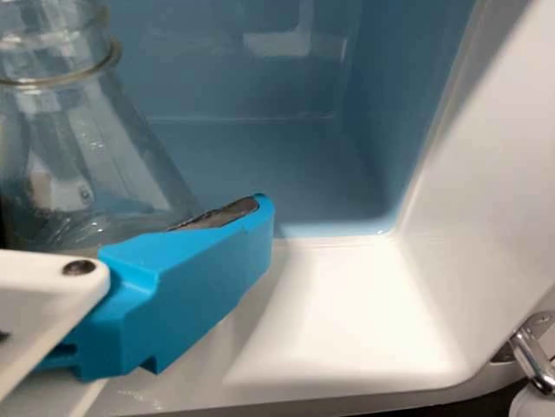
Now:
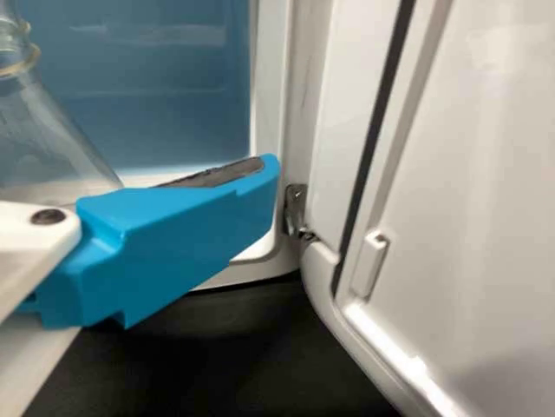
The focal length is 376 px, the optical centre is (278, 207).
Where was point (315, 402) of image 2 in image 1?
out of view
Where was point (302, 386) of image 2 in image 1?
out of view
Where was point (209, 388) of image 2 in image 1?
out of view
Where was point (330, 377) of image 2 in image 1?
out of view
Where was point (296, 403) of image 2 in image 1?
out of view
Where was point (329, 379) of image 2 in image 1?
out of view
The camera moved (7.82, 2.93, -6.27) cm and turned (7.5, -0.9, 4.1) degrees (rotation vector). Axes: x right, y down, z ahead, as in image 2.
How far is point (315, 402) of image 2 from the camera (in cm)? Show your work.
Match in image 1: out of view, so can't triangulate
Estimated depth ≈ 18.3 cm
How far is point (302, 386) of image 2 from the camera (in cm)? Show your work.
Match in image 1: out of view, so can't triangulate
Estimated depth ≈ 18.9 cm
